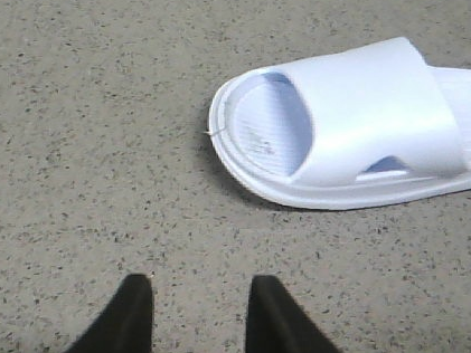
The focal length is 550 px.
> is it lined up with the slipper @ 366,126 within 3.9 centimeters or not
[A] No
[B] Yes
A
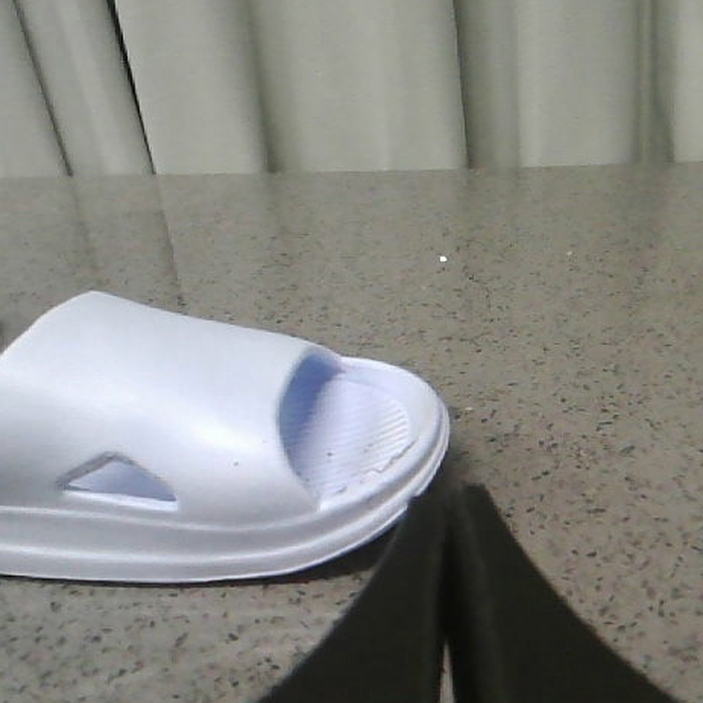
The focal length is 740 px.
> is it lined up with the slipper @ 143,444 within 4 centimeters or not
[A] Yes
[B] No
B
